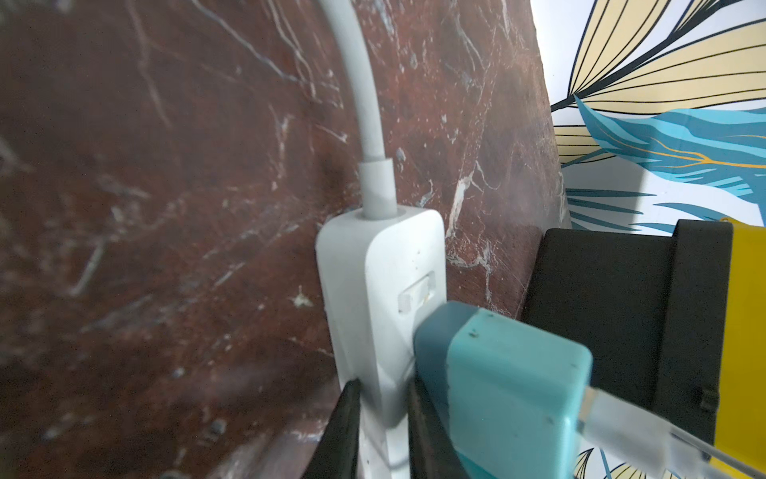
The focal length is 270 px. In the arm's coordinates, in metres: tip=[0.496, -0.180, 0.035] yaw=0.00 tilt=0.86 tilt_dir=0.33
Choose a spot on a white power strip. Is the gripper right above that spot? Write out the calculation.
White power strip: at (381, 260)
Spot straight below the gripper: (381, 390)
Error right in the picture ≈ -0.008 m
Error up in the picture ≈ 0.048 m
Picture right, in the arm's axes = (cos(yaw), sin(yaw)) = (cos(0.00), sin(0.00)) = (1.000, 0.000)
Picture up, in the arm's axes = (-sin(yaw), cos(yaw)) = (0.000, 1.000)
Move = error right * picture right + error up * picture up = -0.008 * (1.000, 0.000) + 0.048 * (0.000, 1.000) = (-0.008, 0.048) m
Target = tip + move = (0.496, -0.180) + (-0.008, 0.048) = (0.488, -0.132) m
Length of the move = sqrt((-0.008)^2 + 0.048^2) = 0.049 m
Lined up (within 0.02 m)? 0.049 >= 0.02, so no
